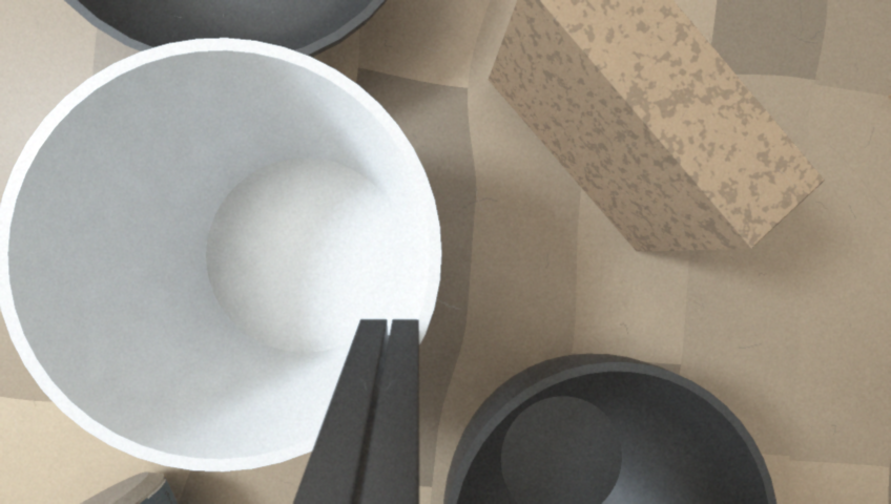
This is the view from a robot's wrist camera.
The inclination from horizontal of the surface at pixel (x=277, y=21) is 2 deg.
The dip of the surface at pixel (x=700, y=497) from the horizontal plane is 67 deg.
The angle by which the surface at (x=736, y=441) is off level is 89 deg.
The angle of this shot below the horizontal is 87 deg.
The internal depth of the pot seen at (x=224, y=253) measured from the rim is 0.072m.
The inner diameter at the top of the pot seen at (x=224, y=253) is 0.106m.
